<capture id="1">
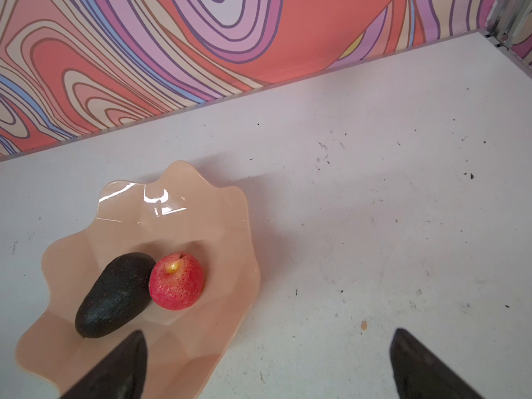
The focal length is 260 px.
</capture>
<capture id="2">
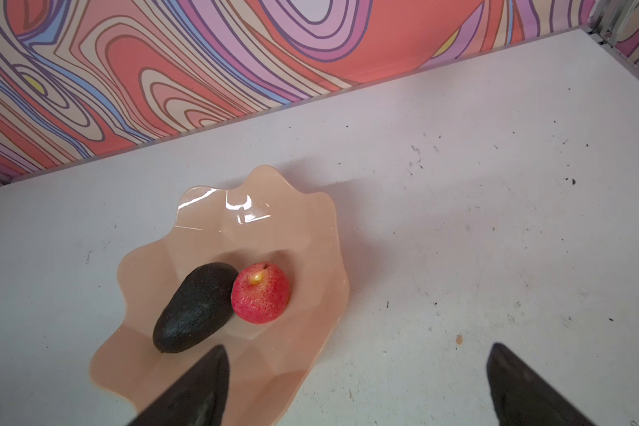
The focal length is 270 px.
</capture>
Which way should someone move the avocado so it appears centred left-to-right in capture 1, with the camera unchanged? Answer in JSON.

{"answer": "right"}

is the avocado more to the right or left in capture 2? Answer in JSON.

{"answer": "left"}

